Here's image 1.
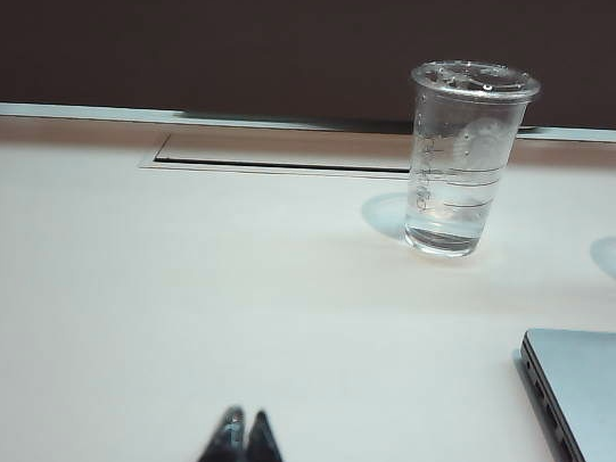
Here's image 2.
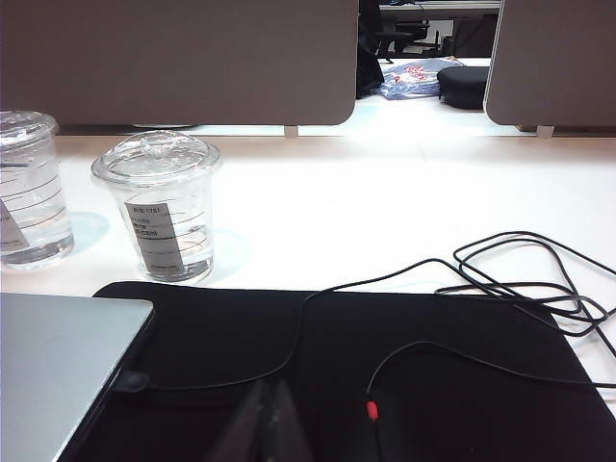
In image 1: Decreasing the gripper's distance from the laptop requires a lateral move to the right.
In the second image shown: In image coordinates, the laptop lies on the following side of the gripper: left.
